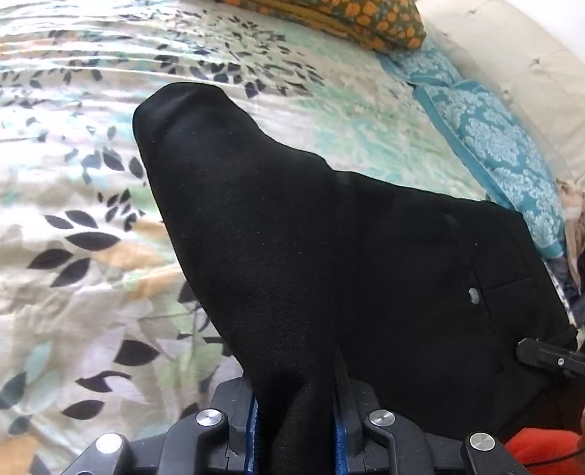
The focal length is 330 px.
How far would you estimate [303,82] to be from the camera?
2.278ft

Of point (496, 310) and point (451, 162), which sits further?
point (451, 162)

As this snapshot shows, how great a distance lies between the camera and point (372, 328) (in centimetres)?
19.0

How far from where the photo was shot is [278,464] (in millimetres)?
77

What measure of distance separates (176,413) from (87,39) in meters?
0.642

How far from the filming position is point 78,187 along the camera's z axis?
0.294 meters

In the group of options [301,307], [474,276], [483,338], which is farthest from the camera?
[474,276]

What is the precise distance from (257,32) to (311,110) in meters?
0.369

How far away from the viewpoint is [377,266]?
0.213 meters

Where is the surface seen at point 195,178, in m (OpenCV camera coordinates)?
(-0.038, -0.024, 0.126)

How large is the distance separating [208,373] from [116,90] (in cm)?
41.3

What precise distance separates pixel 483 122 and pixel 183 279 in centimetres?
100.1

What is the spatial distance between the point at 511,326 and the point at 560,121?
106.5cm

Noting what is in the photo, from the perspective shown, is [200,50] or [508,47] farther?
[508,47]

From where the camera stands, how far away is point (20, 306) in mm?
199

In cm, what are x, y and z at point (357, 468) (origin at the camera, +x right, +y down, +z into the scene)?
(1.5, 5.3, 6.3)

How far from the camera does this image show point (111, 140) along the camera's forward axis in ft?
1.150

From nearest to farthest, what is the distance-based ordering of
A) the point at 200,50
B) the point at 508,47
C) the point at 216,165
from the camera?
the point at 216,165 → the point at 200,50 → the point at 508,47

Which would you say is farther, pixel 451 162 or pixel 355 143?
pixel 451 162

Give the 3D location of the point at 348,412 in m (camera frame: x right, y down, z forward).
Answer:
(0.015, 0.048, 0.081)

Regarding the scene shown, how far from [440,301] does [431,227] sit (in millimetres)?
61

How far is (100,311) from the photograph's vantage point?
0.235m

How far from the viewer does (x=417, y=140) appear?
2.503ft
